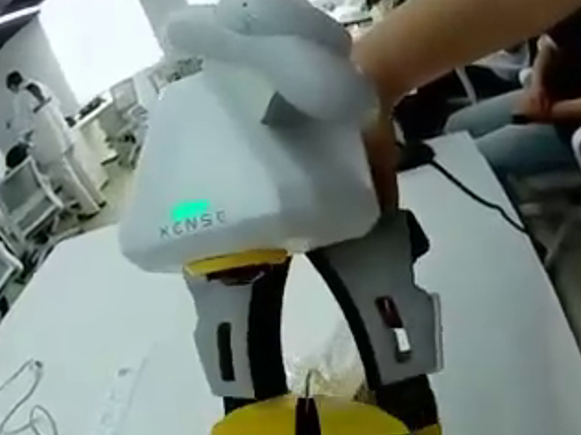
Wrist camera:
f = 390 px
[request] depth from camera for the surface at 80,421
[reply] approximately 47.4 centimeters
[request] how far the surface at 445,166 from the surface at 74,4
[reply] approximately 561.8 centimeters
[request] How far is the surface at 74,4 from where the picture was taken?
[reply] approximately 421.4 centimeters
[request] Say the depth of the surface at 218,364.
[reply] approximately 15.9 centimeters
[request] Depth estimate for the surface at 47,11, please.
[reply] approximately 426.5 centimeters
[request] Please determine how far apart the surface at 47,216 and the surface at 80,421 are.
[reply] approximately 286.4 centimeters
[request] Depth of the surface at 428,413 from the viewer?
[reply] approximately 13.5 centimeters
[request] Does the surface at 47,216 lie beyond 500 centimeters of the camera?
[reply] no
